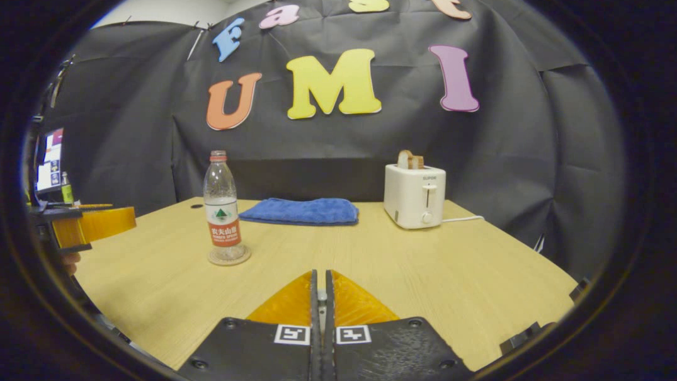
the camera and the bottle seen at x=221, y=215 more than 20 in apart?
No.

How far apart, point to point, are the surface at x=385, y=73 and the bottle seen at x=221, y=215?
29.9 in.

Distance from camera to the surface at x=458, y=155: does it exceed 20 in?
Yes.

quick check: the surface at x=223, y=155 or the surface at x=167, y=94 closer to cam?
The surface at x=223, y=155.

How much is the distance from the surface at x=223, y=155 to the surface at x=458, y=155?
30.0 in.

Depth to the surface at x=326, y=72, please.
28.1 in.

Check: the surface at x=385, y=73 nearer than 18 in to camera?
No.

Check which of the surface at x=450, y=277 and the surface at x=189, y=215 is farther from the camera.
The surface at x=189, y=215.

